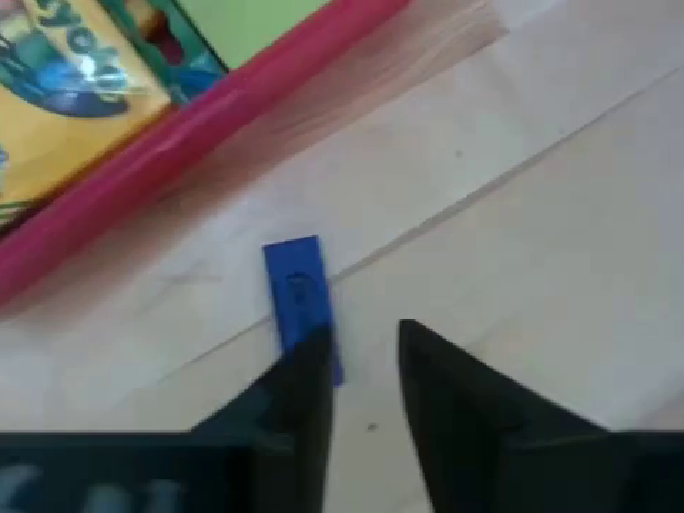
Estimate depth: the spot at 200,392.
About 0.148 m
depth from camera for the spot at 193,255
About 0.155 m
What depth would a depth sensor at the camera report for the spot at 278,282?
About 0.154 m
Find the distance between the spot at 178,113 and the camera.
About 0.122 m
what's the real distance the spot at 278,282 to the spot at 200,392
About 0.044 m
